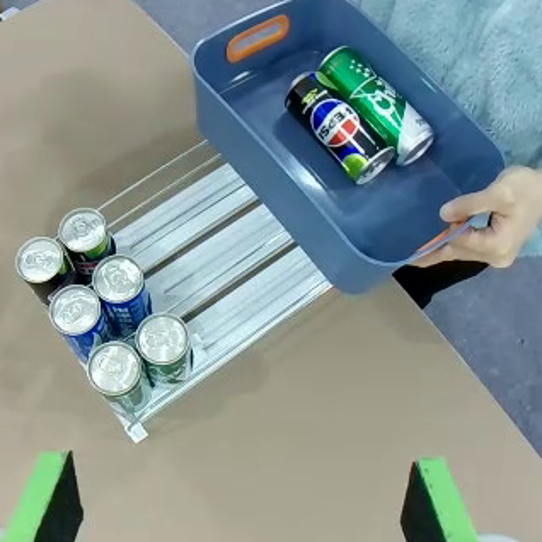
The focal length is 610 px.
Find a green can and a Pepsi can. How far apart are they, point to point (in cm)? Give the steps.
Green can: at (374, 98), depth ≈ 57.0 cm
Pepsi can: at (312, 104), depth ≈ 56.9 cm
Offset in the image plane ≈ 6.2 cm
Depth offset = 57.0 - 56.9 = 0.1 cm
Straight-line distance = sqrt(offset in the image plane^2 + depth offset^2) = sqrt(6.2^2 + 0.1^2) = 6.2 cm
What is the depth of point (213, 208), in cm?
78.3
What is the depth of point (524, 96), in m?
0.531
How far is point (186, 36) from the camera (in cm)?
196.5
